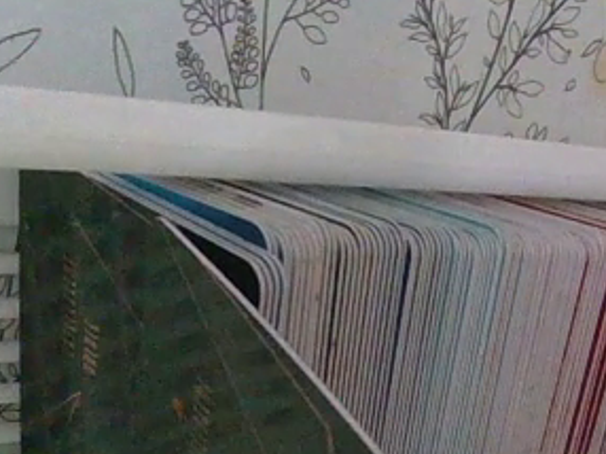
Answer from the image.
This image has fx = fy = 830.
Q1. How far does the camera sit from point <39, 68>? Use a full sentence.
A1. The camera is separated from point <39, 68> by 0.127 metres.

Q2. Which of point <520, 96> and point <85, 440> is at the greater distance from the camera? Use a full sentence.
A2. Seen from the camera, of point <520, 96> and point <85, 440> the further one is point <520, 96>.

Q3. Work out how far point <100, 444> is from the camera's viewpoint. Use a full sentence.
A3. In this image, the depth of point <100, 444> is roughly 0.113 metres.

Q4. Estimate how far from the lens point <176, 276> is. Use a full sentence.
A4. Point <176, 276> has a depth from the camera of 0.091 metres.

